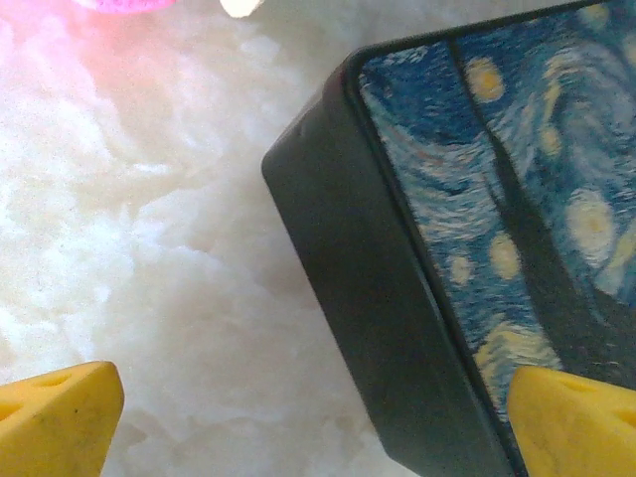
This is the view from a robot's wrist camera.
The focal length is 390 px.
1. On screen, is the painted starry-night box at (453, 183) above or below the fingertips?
above
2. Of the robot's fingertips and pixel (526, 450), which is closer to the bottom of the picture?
pixel (526, 450)
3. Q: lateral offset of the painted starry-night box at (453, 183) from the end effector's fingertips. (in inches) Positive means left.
-1.7
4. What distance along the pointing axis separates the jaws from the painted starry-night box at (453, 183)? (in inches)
2.0
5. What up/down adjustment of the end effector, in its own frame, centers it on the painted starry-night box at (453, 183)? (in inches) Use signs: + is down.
-1.3
